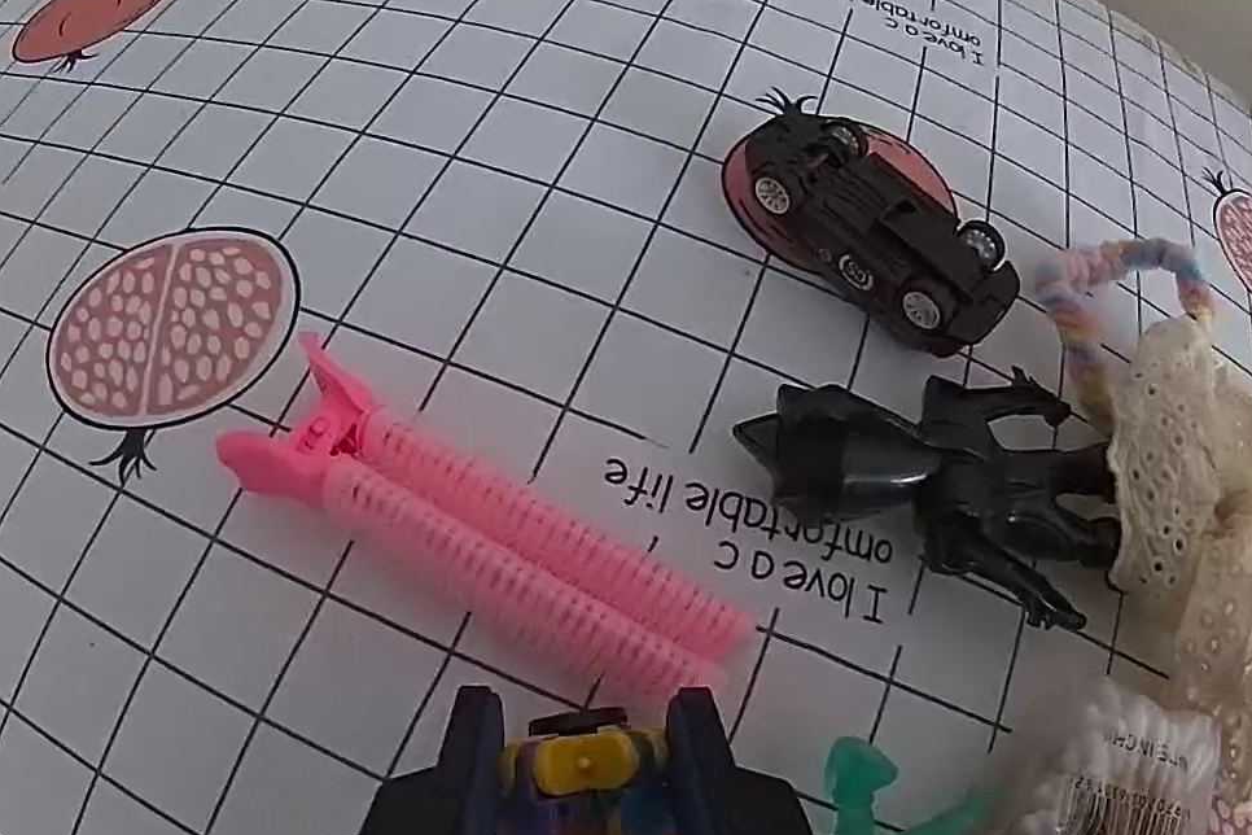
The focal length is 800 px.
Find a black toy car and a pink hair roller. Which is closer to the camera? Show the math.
Black toy car: at (871, 234), depth ≈ 18.4 cm
Pink hair roller: at (547, 578), depth ≈ 15.2 cm
Compare the depths: 15.2 < 18.4
Answer: pink hair roller
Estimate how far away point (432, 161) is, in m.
0.21
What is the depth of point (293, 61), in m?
0.23
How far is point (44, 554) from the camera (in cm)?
16.1
